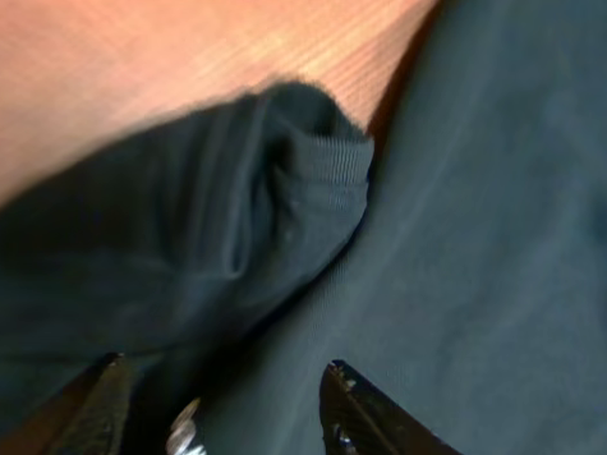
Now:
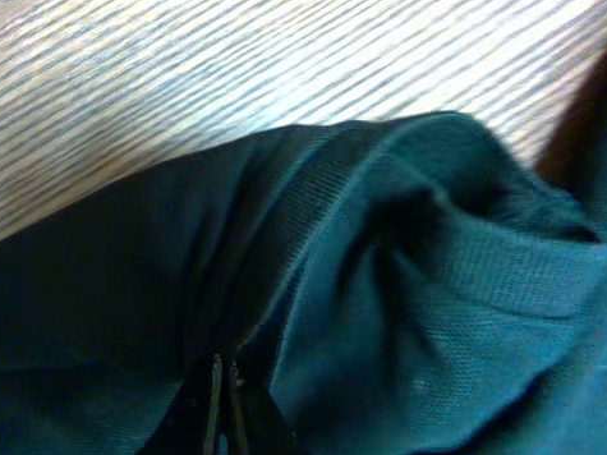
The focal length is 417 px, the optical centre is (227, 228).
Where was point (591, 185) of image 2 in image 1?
[403, 129]
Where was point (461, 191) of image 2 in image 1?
[311, 127]
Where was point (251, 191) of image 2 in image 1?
[189, 143]
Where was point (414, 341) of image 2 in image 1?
[286, 217]
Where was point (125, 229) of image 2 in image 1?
[112, 173]
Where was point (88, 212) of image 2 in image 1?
[87, 165]
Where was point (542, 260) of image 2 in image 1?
[343, 160]
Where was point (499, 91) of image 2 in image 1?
[346, 74]
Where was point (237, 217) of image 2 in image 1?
[182, 160]
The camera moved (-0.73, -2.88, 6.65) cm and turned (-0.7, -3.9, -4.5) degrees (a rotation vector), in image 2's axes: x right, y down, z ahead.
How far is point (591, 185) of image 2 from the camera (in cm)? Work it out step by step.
Same point in image 1: (403, 129)
Lens distortion: small
Corrected for the turn = (403, 129) rotated by (0.7, 3.9, 4.5) degrees = (446, 136)
Shift in x = 446 - 591 = -145 px
Pixels from centre = 446 - 227 = 219 px
Depth = (focal length * move right - pixels from centre * move ahead) / shift = (417 * (-0.73) - 219 * 6.65) / (-145) = (-304.41 - 1456.35) / (-145) = -1760.76 / (-145) = 12.1 cm
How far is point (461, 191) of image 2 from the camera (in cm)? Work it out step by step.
Same point in image 1: (311, 127)
Lens distortion: small
Corrected for the turn = (311, 127) rotated by (0.7, 3.9, 4.5) degrees = (349, 128)
Shift in x = 349 - 461 = -112 px
Pixels from centre = 349 - 227 = 122 px
Depth = (focal length * move right - pixels from centre * move ahead) / shift = (417 * (-0.73) - 122 * 6.65) / (-112) = (-304.41 - 811.3) / (-112) = -1115.71 / (-112) = 10.0 cm
